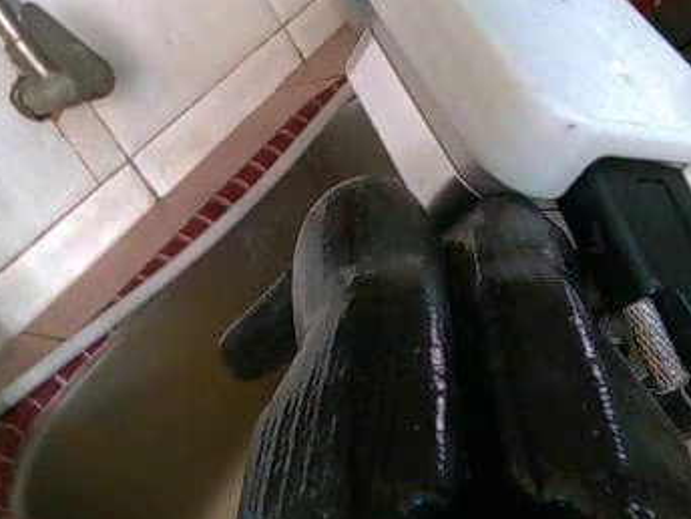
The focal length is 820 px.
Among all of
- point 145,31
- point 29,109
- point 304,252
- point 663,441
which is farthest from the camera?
point 145,31

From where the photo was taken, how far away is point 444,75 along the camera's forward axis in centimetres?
10.9

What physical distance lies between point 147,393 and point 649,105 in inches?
16.03

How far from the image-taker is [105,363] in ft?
1.505

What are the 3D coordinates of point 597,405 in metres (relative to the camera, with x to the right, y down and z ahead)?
(0.019, 0.011, 0.062)

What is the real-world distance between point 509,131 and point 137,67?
0.517 metres

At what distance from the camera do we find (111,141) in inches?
22.05

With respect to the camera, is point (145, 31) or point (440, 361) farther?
point (145, 31)

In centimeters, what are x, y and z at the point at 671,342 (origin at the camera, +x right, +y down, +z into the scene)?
(4.2, 1.1, 10.3)

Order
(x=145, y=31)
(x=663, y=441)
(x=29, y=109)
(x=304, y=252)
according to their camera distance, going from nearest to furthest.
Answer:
(x=663, y=441)
(x=304, y=252)
(x=29, y=109)
(x=145, y=31)

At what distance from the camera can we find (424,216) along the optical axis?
100 millimetres

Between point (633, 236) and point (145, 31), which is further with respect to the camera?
point (145, 31)

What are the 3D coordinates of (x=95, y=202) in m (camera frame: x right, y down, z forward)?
(-0.169, -0.039, 0.552)

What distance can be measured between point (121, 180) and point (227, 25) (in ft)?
0.515

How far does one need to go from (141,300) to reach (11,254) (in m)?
0.102

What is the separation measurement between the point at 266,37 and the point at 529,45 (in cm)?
58.2

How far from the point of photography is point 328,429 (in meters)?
0.061

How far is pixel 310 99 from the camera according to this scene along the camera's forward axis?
0.610 m

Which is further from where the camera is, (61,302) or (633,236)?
(61,302)

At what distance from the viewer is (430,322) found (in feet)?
0.223

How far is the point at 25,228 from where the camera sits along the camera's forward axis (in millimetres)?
518

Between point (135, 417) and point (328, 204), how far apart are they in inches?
15.54

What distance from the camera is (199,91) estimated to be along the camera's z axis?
612 millimetres
